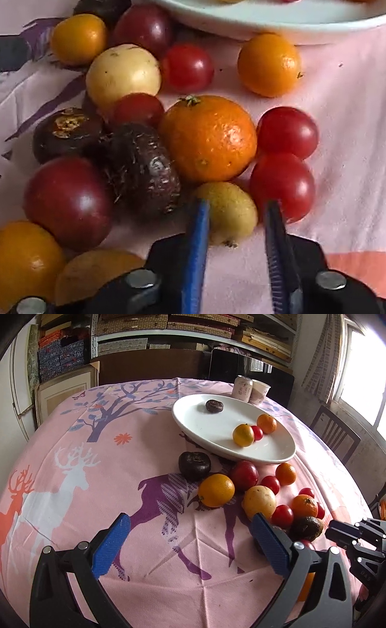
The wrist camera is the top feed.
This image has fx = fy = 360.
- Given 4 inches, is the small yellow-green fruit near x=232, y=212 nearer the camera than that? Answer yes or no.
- No
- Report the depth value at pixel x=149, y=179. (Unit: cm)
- 14.1 centimetres
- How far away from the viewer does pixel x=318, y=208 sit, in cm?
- 16.1 centimetres
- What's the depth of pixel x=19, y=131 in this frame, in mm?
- 206 millimetres
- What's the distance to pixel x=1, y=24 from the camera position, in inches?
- 11.4 inches
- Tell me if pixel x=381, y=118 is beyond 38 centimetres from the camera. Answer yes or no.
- No
